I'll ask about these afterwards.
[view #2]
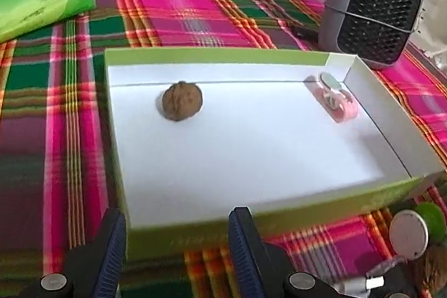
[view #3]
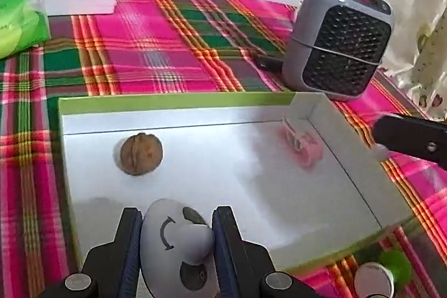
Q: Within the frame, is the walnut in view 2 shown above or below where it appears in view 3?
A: above
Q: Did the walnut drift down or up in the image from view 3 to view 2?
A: up
